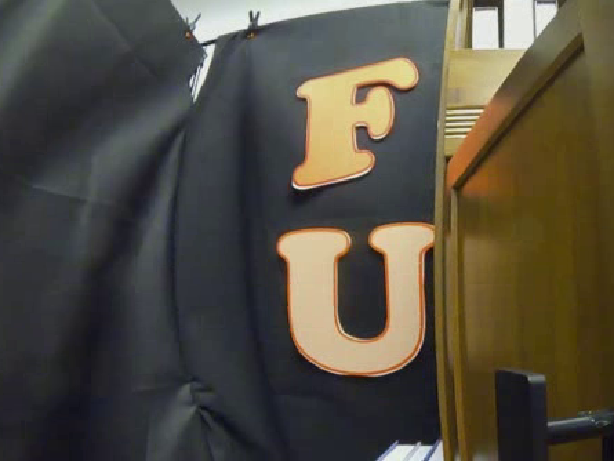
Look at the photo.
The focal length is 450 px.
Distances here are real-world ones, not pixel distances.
<question>Length of the straight line joining pixel column 236, row 269 and pixel column 209, row 200?</question>
<answer>Approx. 18.3 cm</answer>
<question>Pixel column 369, row 400 or pixel column 209, row 200, farther from camera?</question>
<answer>Pixel column 209, row 200</answer>
<question>Tell me how far into the scene pixel column 613, row 182 sits, measured from the camera.</question>
<answer>Approx. 12.7 cm</answer>
<question>Depth-wise, pixel column 513, row 11 or pixel column 236, row 269: which comes first?</question>
<answer>Pixel column 513, row 11</answer>
<question>From the camera, how far is pixel column 228, row 421?</question>
<answer>Approx. 88.7 cm</answer>
<question>For this image, determine the depth of pixel column 209, row 416.</question>
<answer>Approx. 88.9 cm</answer>
